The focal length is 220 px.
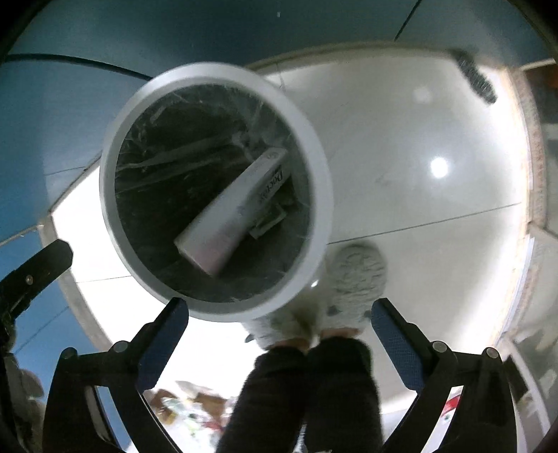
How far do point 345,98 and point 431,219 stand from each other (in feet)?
0.88

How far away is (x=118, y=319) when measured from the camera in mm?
610

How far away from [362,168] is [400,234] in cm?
13.9

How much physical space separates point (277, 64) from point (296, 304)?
452mm

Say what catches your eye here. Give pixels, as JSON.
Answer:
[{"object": "bin", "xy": [314, 139]}]

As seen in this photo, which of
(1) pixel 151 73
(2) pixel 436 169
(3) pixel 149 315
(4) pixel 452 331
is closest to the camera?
(1) pixel 151 73

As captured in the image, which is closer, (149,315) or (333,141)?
(333,141)

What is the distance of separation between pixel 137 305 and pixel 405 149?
2.606ft

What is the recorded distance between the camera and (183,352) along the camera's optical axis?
22.58 inches

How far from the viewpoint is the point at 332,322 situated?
39.5 centimetres

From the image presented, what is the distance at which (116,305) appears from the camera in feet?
1.91

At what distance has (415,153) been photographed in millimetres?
310

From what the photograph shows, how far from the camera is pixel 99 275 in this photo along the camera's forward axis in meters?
0.55

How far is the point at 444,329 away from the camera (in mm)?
399

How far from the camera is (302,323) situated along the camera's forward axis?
1.364 ft

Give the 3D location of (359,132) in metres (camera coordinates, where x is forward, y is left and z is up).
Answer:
(0.320, -0.131, 0.156)

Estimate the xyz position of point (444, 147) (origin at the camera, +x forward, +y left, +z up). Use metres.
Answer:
(0.294, -0.298, 0.148)

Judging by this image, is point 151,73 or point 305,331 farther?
point 305,331
